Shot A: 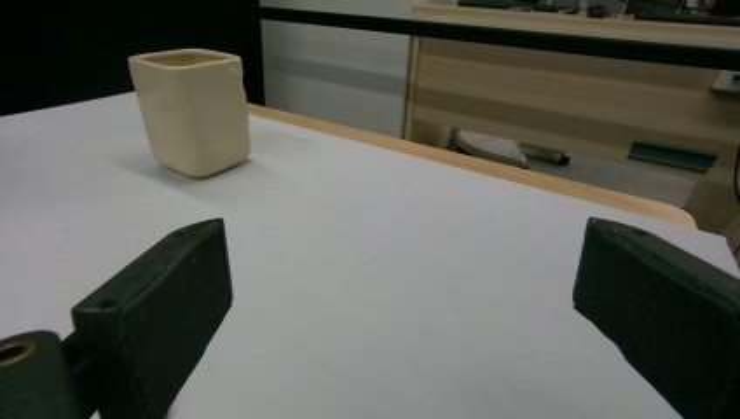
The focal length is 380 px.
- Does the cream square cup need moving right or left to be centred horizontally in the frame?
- Right.
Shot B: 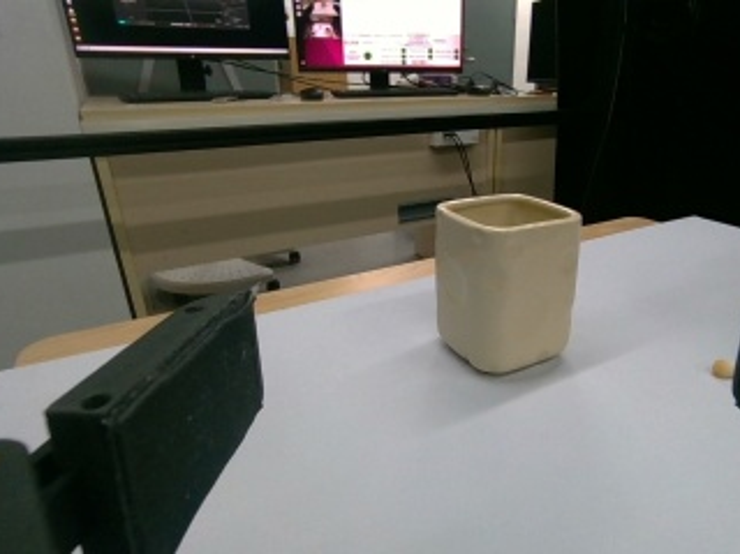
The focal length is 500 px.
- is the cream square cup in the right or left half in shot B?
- Right.
